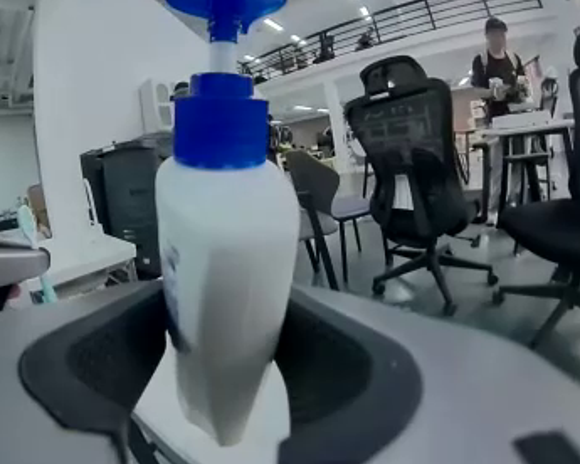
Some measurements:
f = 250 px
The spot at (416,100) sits 905 mm from the camera.
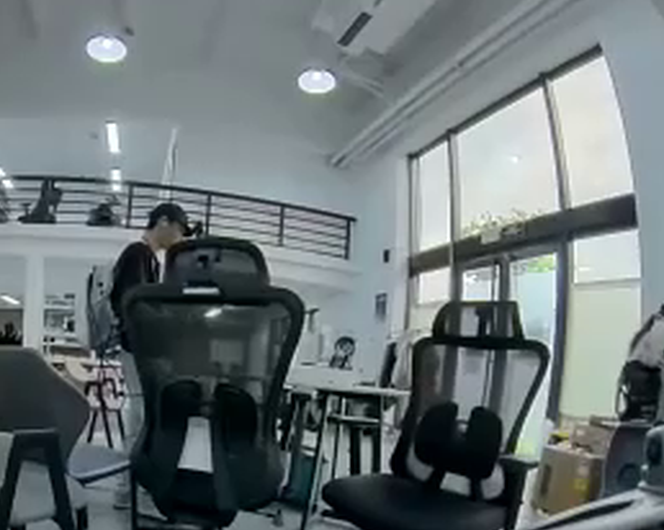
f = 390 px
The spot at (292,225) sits 6286 mm from the camera.
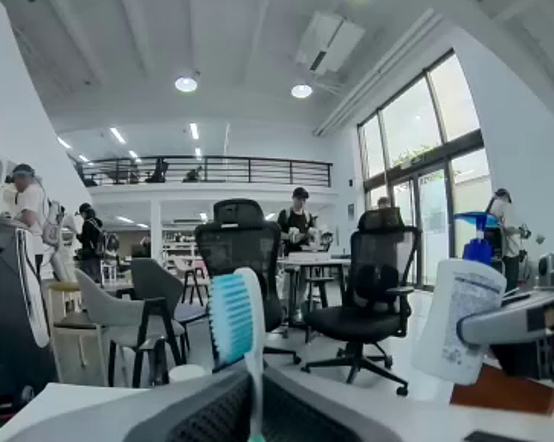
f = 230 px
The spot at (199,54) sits 4668 mm from the camera.
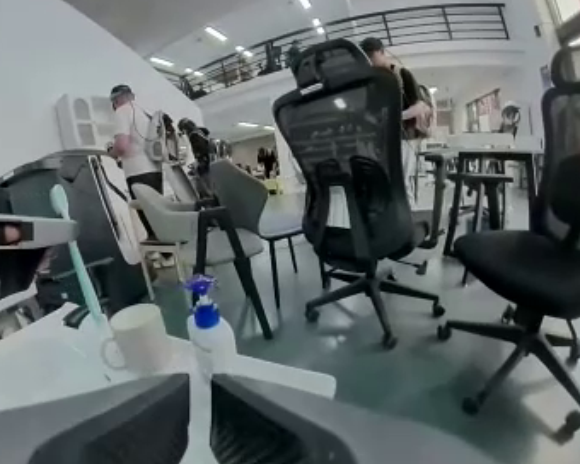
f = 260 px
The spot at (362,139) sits 902 mm from the camera.
